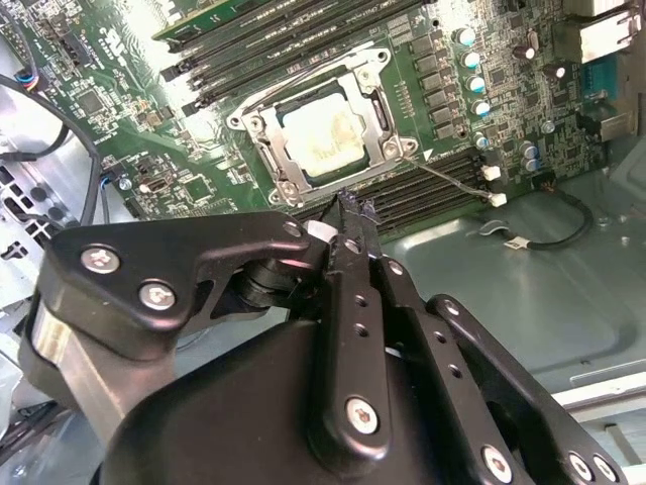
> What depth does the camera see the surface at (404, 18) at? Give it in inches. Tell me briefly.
I'd say 8.3 inches.
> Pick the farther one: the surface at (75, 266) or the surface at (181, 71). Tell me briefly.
Probably the surface at (181, 71).
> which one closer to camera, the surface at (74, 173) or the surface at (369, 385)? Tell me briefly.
The surface at (369, 385) is closer.
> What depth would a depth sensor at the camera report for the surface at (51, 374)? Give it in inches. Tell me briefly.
Close to 3.0 inches.
